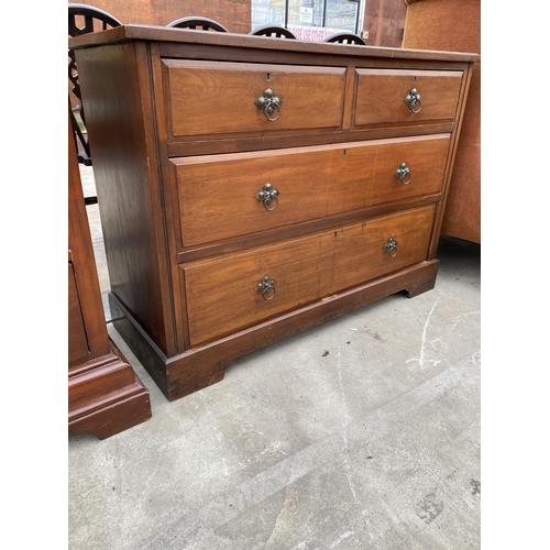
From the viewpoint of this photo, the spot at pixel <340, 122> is 170.2 centimeters away.
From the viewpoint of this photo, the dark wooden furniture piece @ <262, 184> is 160.3 centimeters away.
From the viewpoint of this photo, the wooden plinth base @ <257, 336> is 179.9 centimeters away.
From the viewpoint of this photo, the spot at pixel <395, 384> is 177.3 centimeters away.
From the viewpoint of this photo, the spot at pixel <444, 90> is 195.1 centimeters away.
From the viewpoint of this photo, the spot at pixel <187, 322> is 162.8 centimeters away.
